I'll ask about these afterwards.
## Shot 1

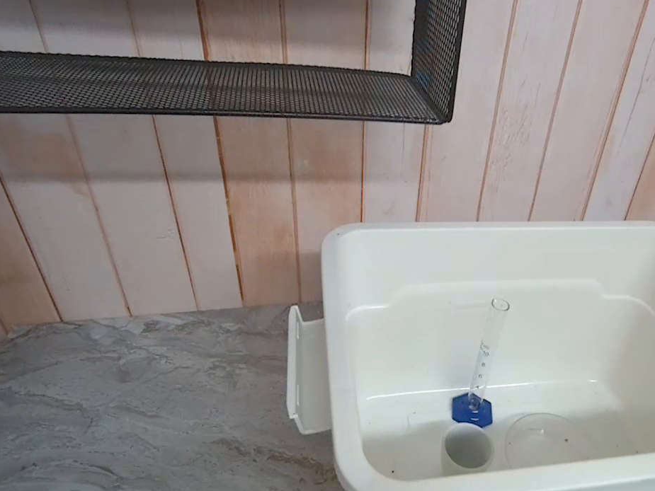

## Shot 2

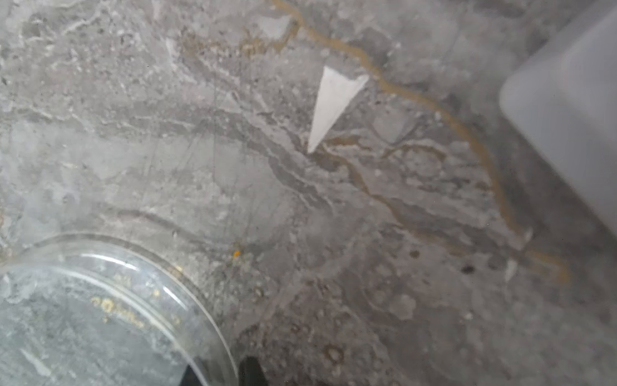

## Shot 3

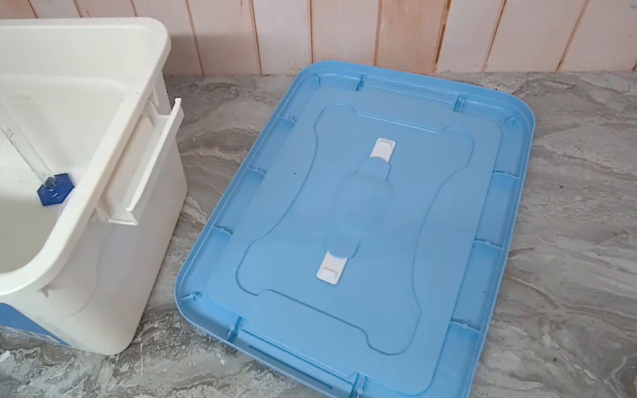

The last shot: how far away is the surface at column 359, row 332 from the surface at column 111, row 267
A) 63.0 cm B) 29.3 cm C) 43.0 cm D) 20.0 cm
D) 20.0 cm

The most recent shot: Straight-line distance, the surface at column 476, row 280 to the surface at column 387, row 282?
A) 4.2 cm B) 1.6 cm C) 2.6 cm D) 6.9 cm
D) 6.9 cm

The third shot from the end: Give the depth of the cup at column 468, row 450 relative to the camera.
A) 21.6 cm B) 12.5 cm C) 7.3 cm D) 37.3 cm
D) 37.3 cm

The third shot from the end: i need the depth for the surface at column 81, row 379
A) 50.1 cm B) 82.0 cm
A) 50.1 cm

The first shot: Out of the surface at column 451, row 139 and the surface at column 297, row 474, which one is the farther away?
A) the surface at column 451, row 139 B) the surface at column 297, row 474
A) the surface at column 451, row 139

